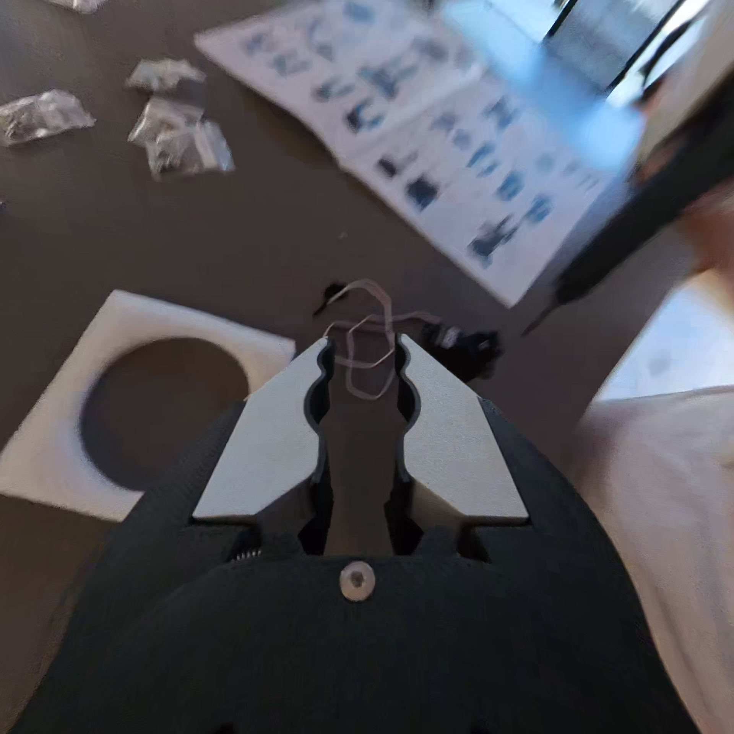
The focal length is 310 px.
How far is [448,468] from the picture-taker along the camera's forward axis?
0.240ft

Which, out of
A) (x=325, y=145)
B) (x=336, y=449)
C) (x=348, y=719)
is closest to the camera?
(x=348, y=719)

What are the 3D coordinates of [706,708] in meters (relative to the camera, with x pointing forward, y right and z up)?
(0.173, 0.191, -0.192)

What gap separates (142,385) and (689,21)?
3.051 metres

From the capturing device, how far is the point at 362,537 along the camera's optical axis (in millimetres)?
185

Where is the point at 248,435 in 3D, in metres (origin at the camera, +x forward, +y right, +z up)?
(0.083, -0.032, -0.018)

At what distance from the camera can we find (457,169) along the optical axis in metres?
0.325

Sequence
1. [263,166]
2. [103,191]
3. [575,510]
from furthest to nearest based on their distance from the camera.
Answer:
1. [263,166]
2. [103,191]
3. [575,510]

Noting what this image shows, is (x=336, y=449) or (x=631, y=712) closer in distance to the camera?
(x=631, y=712)

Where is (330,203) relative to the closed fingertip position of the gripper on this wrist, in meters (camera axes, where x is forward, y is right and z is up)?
(0.121, -0.032, 0.131)

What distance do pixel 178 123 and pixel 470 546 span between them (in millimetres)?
366

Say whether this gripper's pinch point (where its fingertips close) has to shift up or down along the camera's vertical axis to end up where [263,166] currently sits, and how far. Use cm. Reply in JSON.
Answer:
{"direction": "up", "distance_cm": 16.2}

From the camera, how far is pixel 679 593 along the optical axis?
18.1cm

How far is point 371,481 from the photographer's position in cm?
19.8

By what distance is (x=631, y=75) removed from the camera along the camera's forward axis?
1.849 m

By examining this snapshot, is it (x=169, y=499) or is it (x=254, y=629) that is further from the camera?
(x=169, y=499)

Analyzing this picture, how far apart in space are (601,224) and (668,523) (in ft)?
1.031

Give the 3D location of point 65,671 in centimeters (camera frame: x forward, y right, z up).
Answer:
(4.5, -4.4, -4.4)

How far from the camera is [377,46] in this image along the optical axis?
0.363 m

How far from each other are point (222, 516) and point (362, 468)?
0.469ft

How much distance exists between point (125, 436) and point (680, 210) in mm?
270

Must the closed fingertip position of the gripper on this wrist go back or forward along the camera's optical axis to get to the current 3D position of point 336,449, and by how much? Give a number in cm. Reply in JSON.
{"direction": "forward", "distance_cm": 4.7}

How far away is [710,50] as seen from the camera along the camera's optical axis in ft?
0.305

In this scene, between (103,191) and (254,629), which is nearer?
(254,629)

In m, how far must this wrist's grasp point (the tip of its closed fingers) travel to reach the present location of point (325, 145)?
0.250

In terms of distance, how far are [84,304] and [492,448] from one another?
251mm

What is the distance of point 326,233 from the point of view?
0.857 ft
